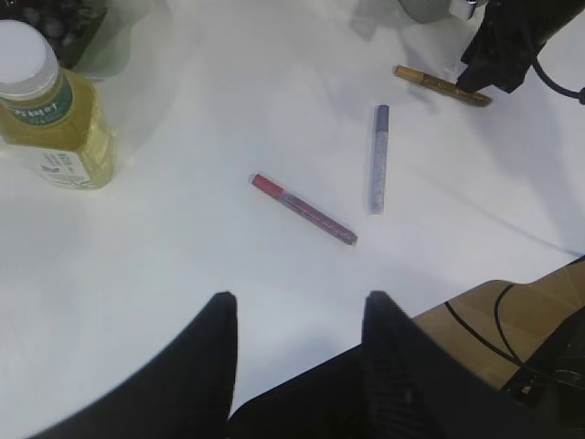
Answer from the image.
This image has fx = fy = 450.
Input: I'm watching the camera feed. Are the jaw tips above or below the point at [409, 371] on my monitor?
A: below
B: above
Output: B
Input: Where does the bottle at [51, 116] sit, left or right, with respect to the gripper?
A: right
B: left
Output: B
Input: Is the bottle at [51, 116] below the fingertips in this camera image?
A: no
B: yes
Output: A
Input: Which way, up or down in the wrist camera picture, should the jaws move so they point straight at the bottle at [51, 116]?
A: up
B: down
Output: A
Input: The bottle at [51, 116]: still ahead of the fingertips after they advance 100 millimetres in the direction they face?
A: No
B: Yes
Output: B
